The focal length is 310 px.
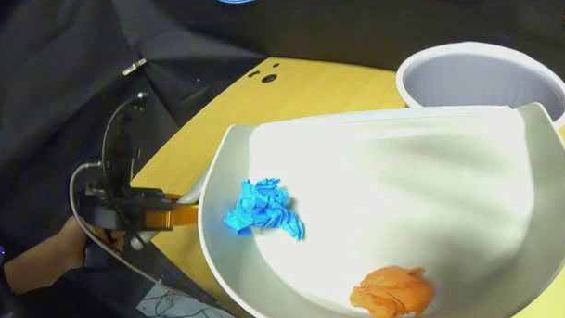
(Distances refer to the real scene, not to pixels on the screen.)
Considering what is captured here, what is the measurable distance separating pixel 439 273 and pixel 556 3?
50.6 cm

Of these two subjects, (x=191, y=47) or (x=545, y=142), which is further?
(x=191, y=47)

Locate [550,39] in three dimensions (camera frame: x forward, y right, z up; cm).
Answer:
(31.8, 42.2, 27.0)

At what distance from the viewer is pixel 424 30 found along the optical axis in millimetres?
503

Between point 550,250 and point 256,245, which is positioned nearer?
point 550,250

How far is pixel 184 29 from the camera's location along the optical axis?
0.863 metres

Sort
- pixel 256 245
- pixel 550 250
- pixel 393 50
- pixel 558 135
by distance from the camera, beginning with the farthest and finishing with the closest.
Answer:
pixel 393 50 > pixel 256 245 > pixel 558 135 > pixel 550 250

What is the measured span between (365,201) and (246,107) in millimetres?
592

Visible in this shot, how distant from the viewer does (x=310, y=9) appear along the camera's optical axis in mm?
628

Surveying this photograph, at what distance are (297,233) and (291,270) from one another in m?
0.026

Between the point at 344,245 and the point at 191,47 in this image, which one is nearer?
the point at 344,245

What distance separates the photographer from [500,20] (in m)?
0.368

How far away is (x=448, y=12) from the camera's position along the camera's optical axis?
42.9 cm

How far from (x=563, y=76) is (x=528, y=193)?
0.483 metres

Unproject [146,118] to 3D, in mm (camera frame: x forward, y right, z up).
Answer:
(943, -484, 169)

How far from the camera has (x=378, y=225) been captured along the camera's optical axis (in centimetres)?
15.9

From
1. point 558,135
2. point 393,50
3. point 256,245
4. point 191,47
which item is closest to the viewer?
point 558,135

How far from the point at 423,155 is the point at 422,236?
5.8 cm

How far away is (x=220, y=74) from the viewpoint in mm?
964

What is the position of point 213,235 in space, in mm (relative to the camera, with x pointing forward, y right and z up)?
(159, -40, -46)

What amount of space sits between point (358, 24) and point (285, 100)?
25.8cm

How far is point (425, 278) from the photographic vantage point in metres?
0.129

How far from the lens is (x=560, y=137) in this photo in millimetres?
106
